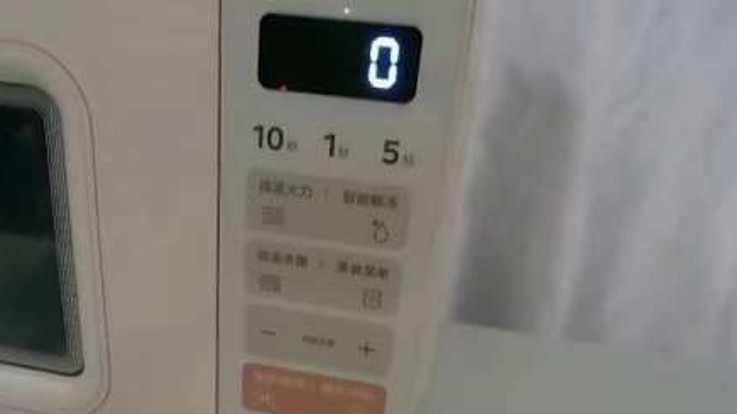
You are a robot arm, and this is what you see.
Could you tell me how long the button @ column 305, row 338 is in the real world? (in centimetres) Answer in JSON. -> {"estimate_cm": 5.8}
